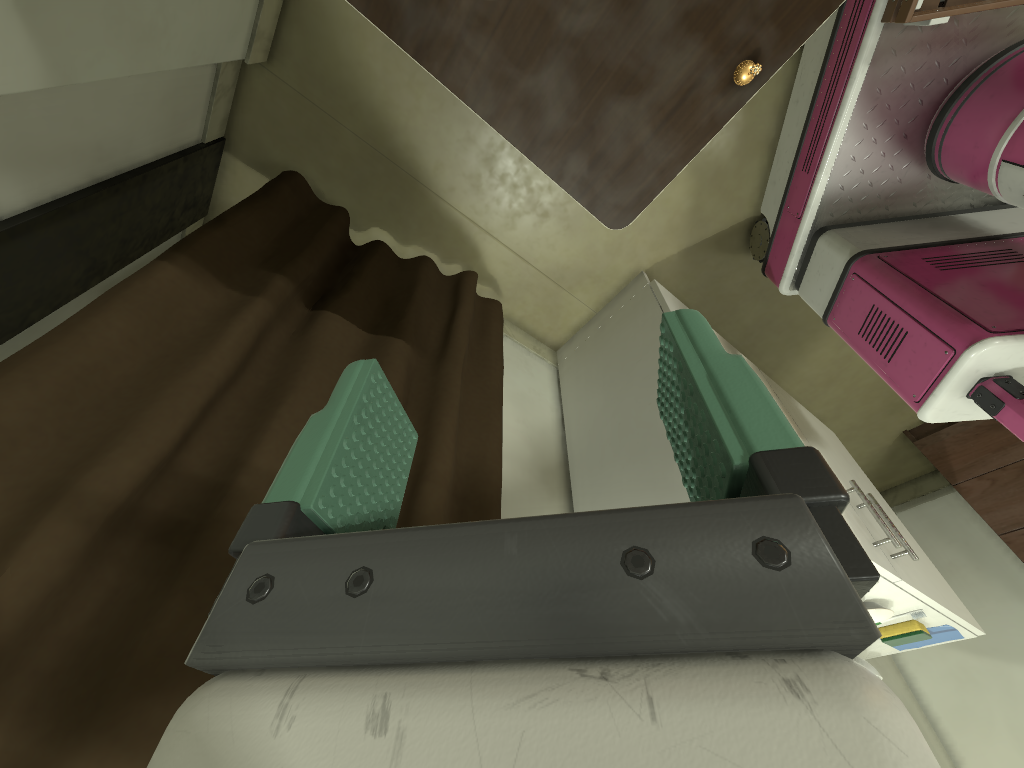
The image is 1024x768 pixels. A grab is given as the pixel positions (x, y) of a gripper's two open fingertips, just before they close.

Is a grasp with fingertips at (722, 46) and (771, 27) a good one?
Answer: No

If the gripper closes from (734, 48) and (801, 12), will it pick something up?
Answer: No

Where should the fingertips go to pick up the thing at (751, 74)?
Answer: [[720, 80], [767, 65]]

